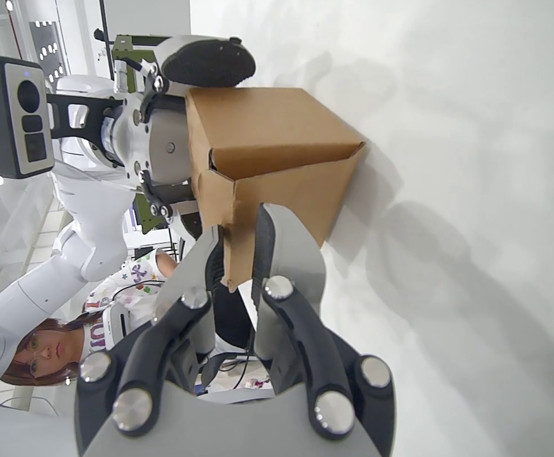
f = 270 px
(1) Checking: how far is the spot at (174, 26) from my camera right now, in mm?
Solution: The spot at (174, 26) lies at roughly 1169 mm from the camera.
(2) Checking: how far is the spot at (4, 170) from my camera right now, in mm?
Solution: The spot at (4, 170) lies at roughly 125 mm from the camera.
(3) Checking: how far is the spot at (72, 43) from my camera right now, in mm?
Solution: The spot at (72, 43) lies at roughly 4404 mm from the camera.
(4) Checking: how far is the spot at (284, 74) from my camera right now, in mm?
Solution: The spot at (284, 74) lies at roughly 209 mm from the camera.
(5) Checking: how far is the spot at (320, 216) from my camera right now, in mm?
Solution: The spot at (320, 216) lies at roughly 167 mm from the camera.
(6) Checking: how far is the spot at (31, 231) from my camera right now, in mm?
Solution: The spot at (31, 231) lies at roughly 4729 mm from the camera.
